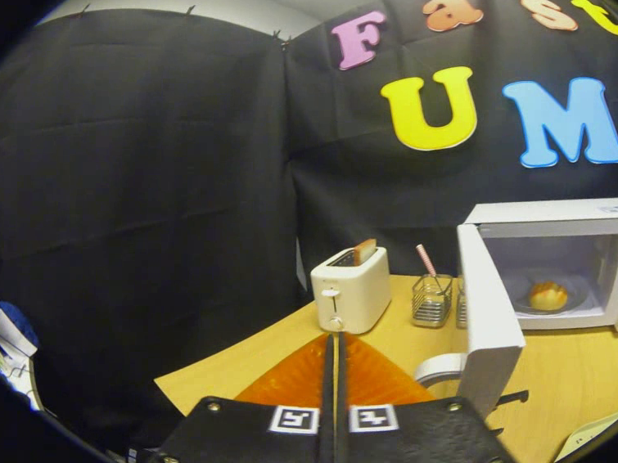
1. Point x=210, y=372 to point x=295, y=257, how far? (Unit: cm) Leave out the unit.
69.7
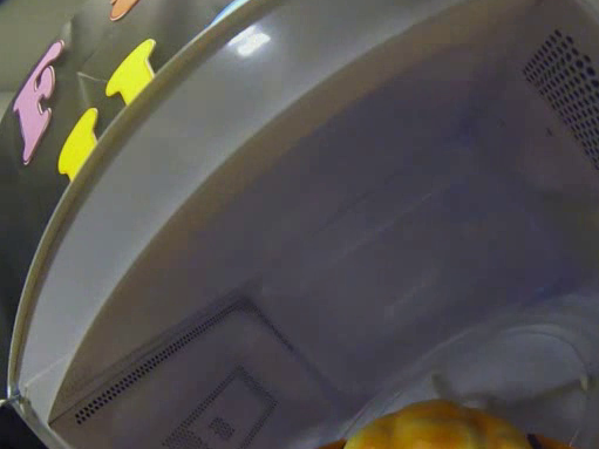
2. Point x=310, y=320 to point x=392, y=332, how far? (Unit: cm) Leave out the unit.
7.5
